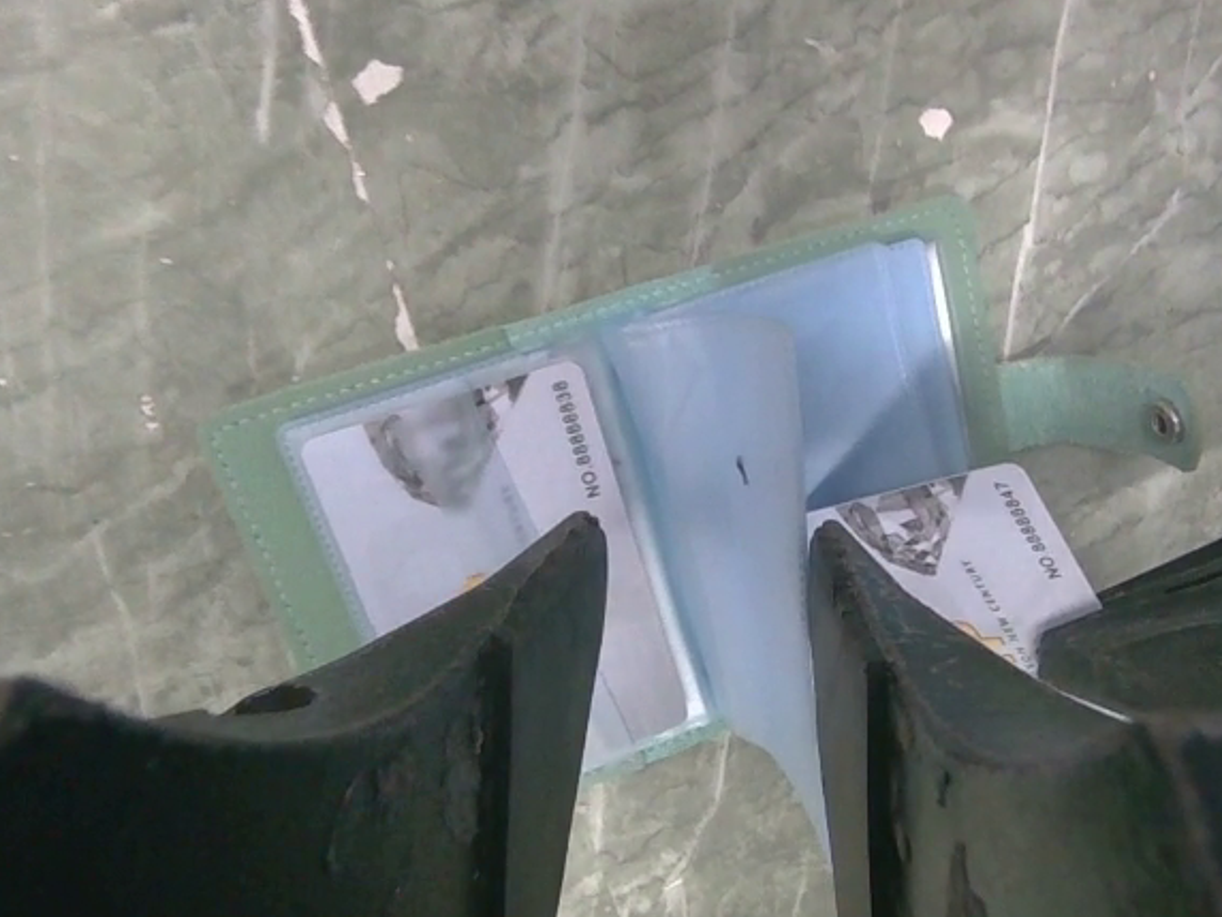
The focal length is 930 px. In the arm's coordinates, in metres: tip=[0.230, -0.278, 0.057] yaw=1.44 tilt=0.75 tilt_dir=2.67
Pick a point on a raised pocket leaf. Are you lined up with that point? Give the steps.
Raised pocket leaf: pixel (727, 420)
Going straight down, the gripper lands at: (650, 468)
Gap right in the image ≈ 0.013 m
Gap up in the image ≈ 0.012 m
Image right, in the arm's axes = (cos(yaw), sin(yaw)) = (cos(1.44), sin(1.44)) = (0.130, 0.991)
Image up, in the arm's axes = (-sin(yaw), cos(yaw)) = (-0.991, 0.130)
Move = gap right × image right + gap up × image up = 0.013 × (0.130, 0.991) + 0.012 × (-0.991, 0.130) = (-0.010, 0.014) m
Target = tip + move = (0.230, -0.278) + (-0.010, 0.014) = (0.220, -0.264) m
Distance to move = √((-0.010)² + 0.014²) = 0.017 m
Lined up (within 0.02 m)? 0.017 < 0.02, so yes
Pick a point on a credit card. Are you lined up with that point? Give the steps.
Credit card: pixel (404, 494)
Going straight down, the gripper lands at: (650, 468)
Gap right in the image ≈ -0.049 m
Gap up in the image ≈ -0.004 m
Image right, in the arm's axes = (cos(yaw), sin(yaw)) = (cos(1.44), sin(1.44)) = (0.130, 0.991)
Image up, in the arm's axes = (-sin(yaw), cos(yaw)) = (-0.991, 0.130)
Move = gap right × image right + gap up × image up = -0.049 × (0.130, 0.991) + (-0.004) × (-0.991, 0.130) = (-0.002, -0.049) m
Target = tip + move = (0.230, -0.278) + (-0.002, -0.049) = (0.228, -0.327) m
Distance to move = √((-0.002)² + (-0.049)²) = 0.049 m
Lined up (within 0.02 m)? 0.049 ≥ 0.02, so no
